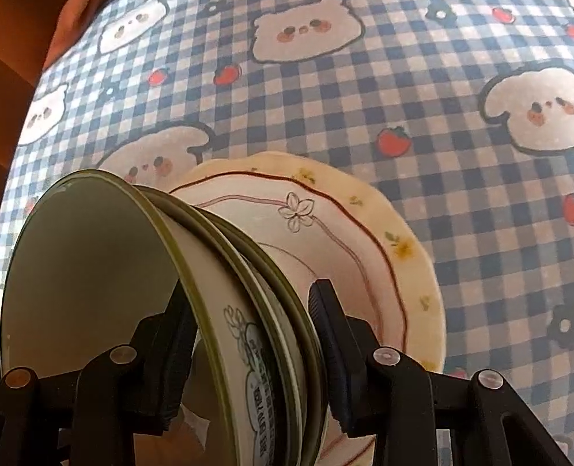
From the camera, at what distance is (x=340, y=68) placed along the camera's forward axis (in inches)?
10.11

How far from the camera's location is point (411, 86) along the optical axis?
23.7 centimetres

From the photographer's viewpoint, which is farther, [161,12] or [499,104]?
[161,12]

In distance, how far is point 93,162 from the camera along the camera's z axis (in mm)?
297

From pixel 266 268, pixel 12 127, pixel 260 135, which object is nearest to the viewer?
pixel 266 268

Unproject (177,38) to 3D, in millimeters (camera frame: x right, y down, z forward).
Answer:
(-112, -202, 317)

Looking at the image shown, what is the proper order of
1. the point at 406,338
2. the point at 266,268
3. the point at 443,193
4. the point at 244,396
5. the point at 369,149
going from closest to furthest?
the point at 244,396 → the point at 266,268 → the point at 406,338 → the point at 443,193 → the point at 369,149

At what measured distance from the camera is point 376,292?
161mm

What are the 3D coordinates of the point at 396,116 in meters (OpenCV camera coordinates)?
(0.079, -0.081, 0.234)

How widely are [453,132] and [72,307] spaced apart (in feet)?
0.810

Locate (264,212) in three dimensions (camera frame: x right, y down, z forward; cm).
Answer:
(-1.2, -1.1, 18.8)

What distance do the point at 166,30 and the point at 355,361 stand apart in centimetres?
38.1

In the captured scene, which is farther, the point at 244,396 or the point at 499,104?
the point at 499,104

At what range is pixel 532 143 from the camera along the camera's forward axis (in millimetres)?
203

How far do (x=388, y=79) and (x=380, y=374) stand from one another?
230mm

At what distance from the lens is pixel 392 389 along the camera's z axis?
72 mm

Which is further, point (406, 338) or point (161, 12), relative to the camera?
point (161, 12)

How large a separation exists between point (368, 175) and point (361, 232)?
0.242ft

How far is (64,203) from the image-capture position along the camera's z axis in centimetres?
10.4

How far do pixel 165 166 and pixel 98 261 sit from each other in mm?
166

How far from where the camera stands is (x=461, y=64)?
0.232m

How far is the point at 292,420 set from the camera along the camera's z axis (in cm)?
7.8

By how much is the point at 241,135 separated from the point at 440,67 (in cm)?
16.6
